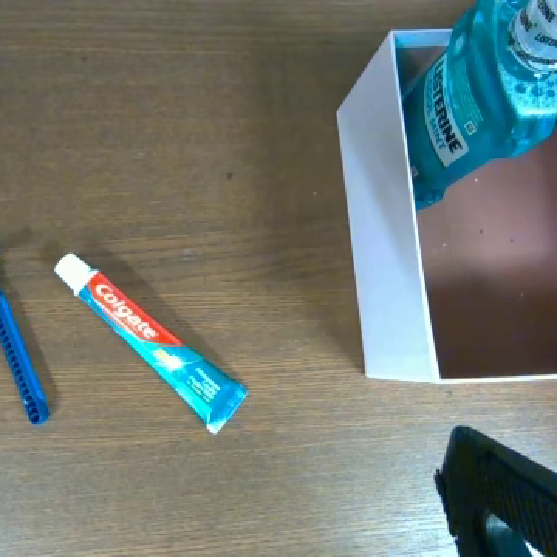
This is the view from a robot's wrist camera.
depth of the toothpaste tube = 315 mm.
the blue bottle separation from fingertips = 226 mm.
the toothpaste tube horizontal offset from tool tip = 3 mm to the right.
